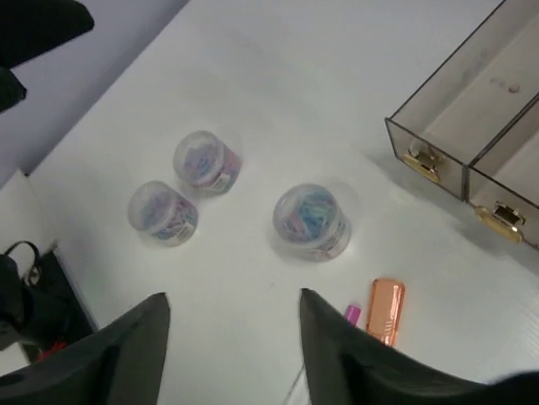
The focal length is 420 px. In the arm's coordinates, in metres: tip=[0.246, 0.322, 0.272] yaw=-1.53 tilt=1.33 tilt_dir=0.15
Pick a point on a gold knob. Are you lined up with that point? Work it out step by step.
Gold knob: at (504, 219)
Where the gripper would land, going straight down: (364, 379)
Gap right in the picture ≈ 0.124 m
Gap up in the picture ≈ 0.101 m
Picture right, in the arm's axes = (cos(yaw), sin(yaw)) = (cos(-1.53), sin(-1.53)) = (0.041, -0.999)
Picture up, in the arm's axes = (-sin(yaw), cos(yaw)) = (0.999, 0.041)
Move = gap right × picture right + gap up × picture up = 0.124 × (0.041, -0.999) + 0.101 × (0.999, 0.041) = (0.106, -0.120) m
Target = tip + move = (0.246, 0.322) + (0.106, -0.120) = (0.352, 0.202) m
Length of the move = √(0.106² + (-0.120)²) = 0.160 m
Lined up (within 0.02 m)? 0.160 ≥ 0.02, so no
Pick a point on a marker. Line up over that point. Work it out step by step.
Marker: at (296, 397)
Where the gripper would land, going straight down: (364, 379)
Gap right in the picture ≈ -0.062 m
Gap up in the picture ≈ -0.012 m
Picture right, in the arm's axes = (cos(yaw), sin(yaw)) = (cos(-1.53), sin(-1.53)) = (0.041, -0.999)
Picture up, in the arm's axes = (-sin(yaw), cos(yaw)) = (0.999, 0.041)
Move = gap right × picture right + gap up × picture up = -0.062 × (0.041, -0.999) + (-0.012) × (0.999, 0.041) = (-0.015, 0.061) m
Target = tip + move = (0.246, 0.322) + (-0.015, 0.061) = (0.231, 0.383) m
Length of the move = √((-0.015)² + 0.061²) = 0.063 m
Already lined up (within 0.02 m)? 0.063 ≥ 0.02, so no
